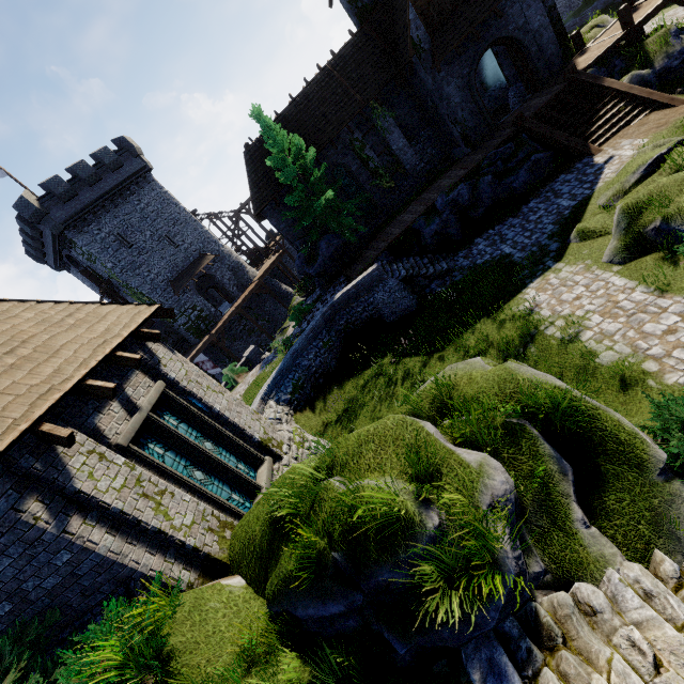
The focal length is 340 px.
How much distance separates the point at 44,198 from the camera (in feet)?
89.7

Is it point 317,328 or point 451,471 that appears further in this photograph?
point 317,328

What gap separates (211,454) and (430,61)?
21.4 metres

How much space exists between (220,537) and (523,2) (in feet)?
86.7

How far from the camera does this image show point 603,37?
60.1 feet

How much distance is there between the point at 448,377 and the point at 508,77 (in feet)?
79.0

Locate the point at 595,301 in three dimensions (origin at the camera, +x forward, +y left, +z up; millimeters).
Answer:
(9297, -6900, 1089)

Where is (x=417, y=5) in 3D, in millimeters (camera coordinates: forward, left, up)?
(16953, -3735, 16662)

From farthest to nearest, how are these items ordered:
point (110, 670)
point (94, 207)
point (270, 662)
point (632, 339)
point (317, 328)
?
point (94, 207) > point (317, 328) > point (632, 339) > point (270, 662) > point (110, 670)

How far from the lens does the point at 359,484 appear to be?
5.13 meters

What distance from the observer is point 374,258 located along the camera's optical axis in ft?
61.9

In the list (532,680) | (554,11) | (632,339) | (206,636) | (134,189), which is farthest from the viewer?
(134,189)

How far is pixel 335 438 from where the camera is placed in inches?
533

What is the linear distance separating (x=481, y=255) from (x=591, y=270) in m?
5.62

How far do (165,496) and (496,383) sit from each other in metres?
6.76

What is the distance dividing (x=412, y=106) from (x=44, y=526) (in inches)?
1001

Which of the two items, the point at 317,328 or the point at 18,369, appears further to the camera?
the point at 317,328

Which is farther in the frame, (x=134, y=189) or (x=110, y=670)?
(x=134, y=189)

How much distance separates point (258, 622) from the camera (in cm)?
548

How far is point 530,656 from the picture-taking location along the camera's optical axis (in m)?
3.82

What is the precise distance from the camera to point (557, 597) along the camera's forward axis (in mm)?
4320

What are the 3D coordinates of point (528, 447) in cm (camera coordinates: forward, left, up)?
(555, -303, -171)

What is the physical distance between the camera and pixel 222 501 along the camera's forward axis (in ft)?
25.4
